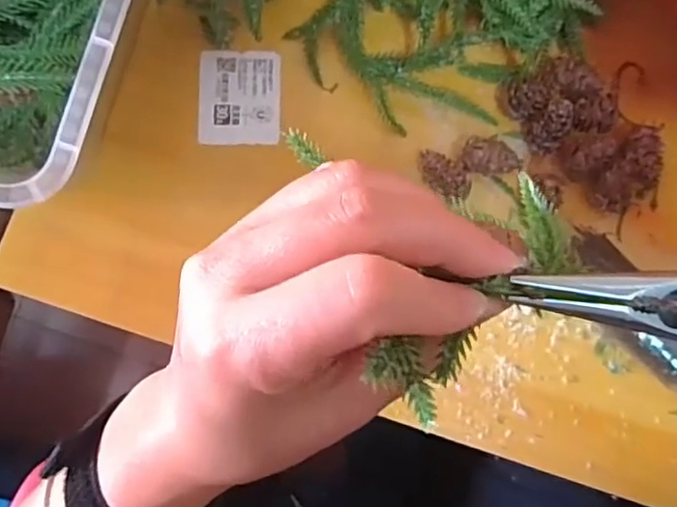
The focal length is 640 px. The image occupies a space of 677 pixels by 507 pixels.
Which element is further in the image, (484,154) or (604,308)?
(484,154)

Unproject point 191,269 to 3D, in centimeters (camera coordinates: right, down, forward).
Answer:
(-3.8, 0.4, 16.3)

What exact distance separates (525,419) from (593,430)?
0.131 ft

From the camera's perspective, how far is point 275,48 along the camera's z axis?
1.292ft

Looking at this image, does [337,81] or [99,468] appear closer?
[99,468]

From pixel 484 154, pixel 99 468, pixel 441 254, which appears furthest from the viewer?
pixel 484 154

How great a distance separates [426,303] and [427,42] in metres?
0.258

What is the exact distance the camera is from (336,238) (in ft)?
0.495

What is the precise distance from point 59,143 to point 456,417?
255 millimetres

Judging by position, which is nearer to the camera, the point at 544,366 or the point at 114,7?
the point at 114,7

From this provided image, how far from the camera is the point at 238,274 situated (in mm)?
156

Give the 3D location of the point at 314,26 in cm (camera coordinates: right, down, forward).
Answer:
(-1.4, -13.5, 38.0)

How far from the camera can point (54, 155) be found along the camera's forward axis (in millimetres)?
244

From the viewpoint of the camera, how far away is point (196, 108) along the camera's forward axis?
1.270 ft

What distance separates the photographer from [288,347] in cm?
14.1

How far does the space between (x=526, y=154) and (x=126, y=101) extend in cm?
24.3

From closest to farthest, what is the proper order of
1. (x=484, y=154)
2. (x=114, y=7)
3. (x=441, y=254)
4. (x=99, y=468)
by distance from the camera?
(x=441, y=254) < (x=99, y=468) < (x=114, y=7) < (x=484, y=154)

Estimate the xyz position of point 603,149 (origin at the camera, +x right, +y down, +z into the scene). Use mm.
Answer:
(154, -60, 370)

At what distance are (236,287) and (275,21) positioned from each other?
28.7 centimetres

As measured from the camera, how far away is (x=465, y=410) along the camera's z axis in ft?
1.217

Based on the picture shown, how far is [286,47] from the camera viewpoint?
39.4 cm

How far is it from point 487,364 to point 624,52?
0.211m

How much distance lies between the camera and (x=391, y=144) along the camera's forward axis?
384mm
